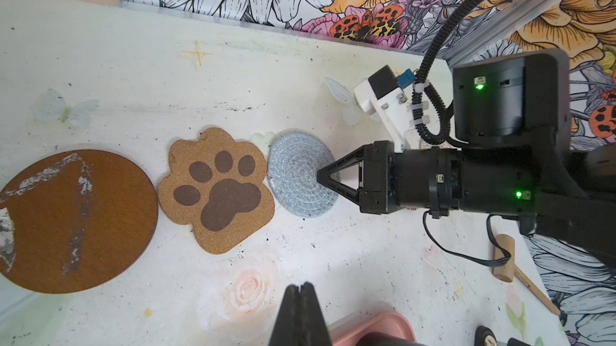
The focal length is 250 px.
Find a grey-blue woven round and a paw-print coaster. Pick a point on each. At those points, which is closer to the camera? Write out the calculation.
Grey-blue woven round: pixel (300, 154), depth ≈ 33.5 cm
Paw-print coaster: pixel (213, 193), depth ≈ 26.7 cm
Compare the depths: 26.7 < 33.5
Closer to the camera: paw-print coaster
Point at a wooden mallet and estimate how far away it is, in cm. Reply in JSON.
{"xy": [505, 273], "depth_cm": 42.2}
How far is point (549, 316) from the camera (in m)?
0.470
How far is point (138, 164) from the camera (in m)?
0.251
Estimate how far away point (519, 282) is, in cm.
46.2
